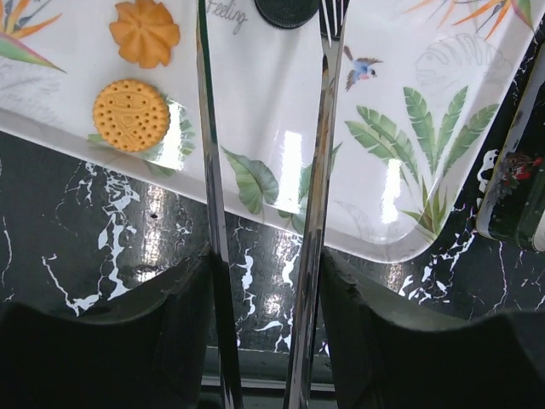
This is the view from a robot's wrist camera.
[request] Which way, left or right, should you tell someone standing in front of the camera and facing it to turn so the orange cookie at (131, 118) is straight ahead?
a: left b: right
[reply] b
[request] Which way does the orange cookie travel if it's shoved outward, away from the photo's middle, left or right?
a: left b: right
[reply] a
